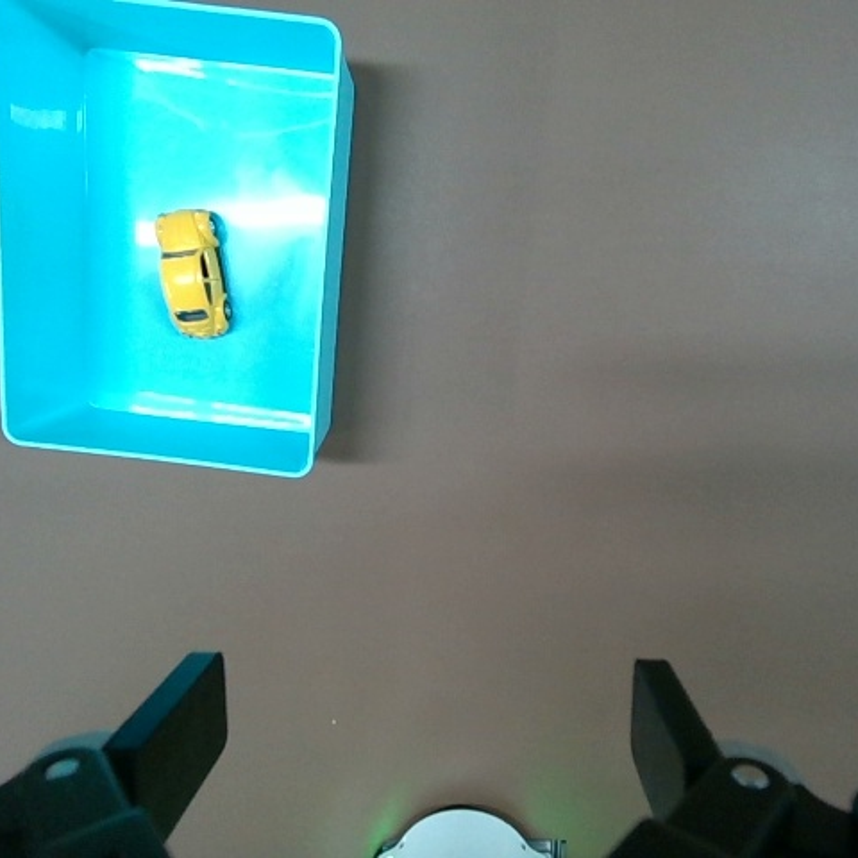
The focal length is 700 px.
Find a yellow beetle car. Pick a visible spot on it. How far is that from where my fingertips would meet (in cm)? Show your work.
Where the fingertips would meet: pixel (430, 698), depth: about 16.4 cm
Yellow beetle car: pixel (188, 233), depth: about 56.0 cm
Forward = object depth - fingertip depth = 56.0 - 16.4 = 39.6 cm
Right of the fingertips: about -22.2 cm
Down from the fingertips: about -22.8 cm
Straight-line distance = sqrt(forward^2 + right^2 + down^2) = sqrt(39.6^2 + (-22.2)^2 + (-22.8)^2) = 50.8 cm
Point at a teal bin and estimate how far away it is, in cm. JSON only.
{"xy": [136, 111], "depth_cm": 56.6}
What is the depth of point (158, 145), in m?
0.572
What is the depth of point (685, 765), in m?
0.114
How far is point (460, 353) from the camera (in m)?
0.606
